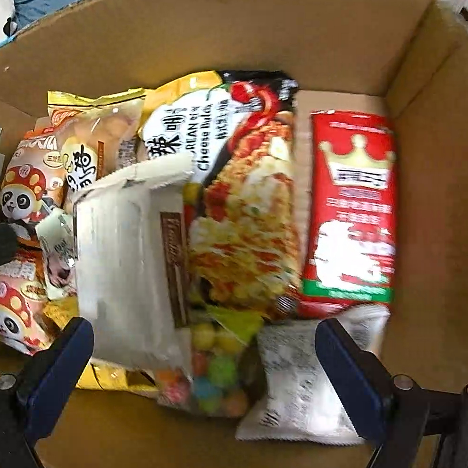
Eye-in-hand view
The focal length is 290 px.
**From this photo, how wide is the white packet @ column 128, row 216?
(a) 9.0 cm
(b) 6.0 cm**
(b)

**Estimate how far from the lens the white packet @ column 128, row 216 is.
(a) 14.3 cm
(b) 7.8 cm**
(a)

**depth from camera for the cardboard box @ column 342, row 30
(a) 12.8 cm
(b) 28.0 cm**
(a)

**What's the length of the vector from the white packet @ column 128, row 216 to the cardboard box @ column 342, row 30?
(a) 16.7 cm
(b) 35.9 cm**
(a)

